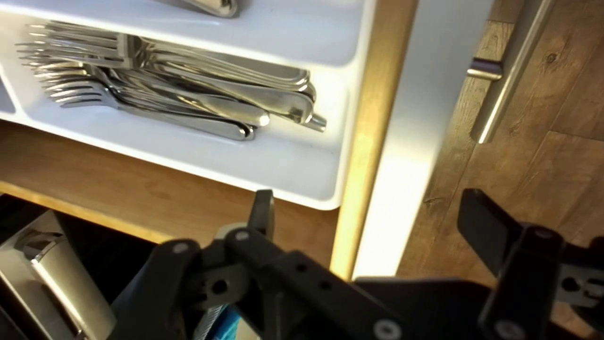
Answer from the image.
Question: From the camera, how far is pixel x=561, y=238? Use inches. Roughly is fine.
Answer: 5 in

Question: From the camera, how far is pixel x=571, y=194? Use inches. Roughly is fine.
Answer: 38 in

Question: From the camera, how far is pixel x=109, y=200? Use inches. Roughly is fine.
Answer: 11 in

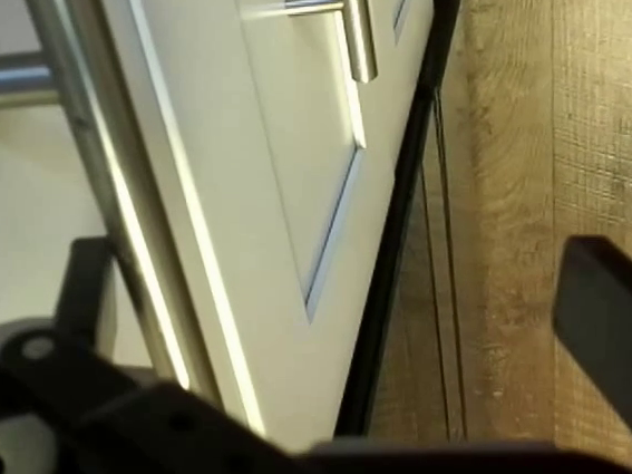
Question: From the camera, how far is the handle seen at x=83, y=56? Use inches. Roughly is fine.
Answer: 5 in

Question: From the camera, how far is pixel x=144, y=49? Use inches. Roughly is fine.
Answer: 9 in

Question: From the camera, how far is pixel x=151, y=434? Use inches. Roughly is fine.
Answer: 4 in

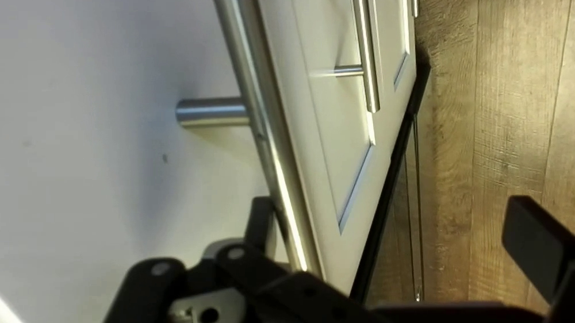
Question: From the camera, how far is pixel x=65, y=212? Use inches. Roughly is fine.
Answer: 5 in

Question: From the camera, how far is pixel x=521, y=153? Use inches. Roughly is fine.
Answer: 36 in

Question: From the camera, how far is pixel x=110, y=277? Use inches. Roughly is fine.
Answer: 6 in

